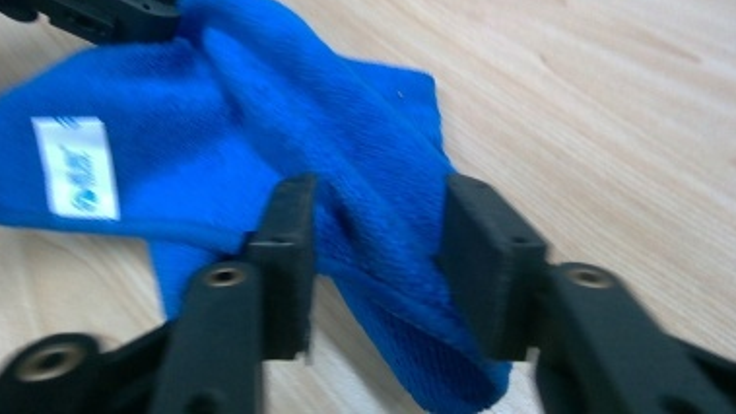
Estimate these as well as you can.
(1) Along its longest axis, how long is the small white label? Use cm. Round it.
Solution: 4
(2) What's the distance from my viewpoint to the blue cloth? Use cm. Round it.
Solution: 17
